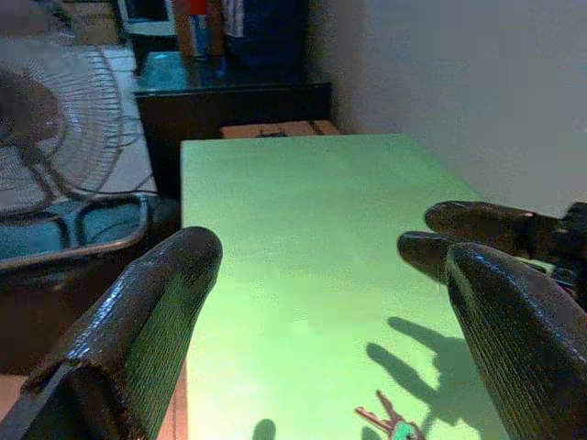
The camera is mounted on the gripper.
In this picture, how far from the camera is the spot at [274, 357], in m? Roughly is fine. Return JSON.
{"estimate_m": 0.33}

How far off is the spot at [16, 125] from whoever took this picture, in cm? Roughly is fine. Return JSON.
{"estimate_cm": 68}

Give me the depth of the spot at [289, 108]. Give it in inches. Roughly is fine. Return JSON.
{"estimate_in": 40}

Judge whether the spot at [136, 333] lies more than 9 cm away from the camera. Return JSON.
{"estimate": false}

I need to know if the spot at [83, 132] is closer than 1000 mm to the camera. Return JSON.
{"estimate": true}

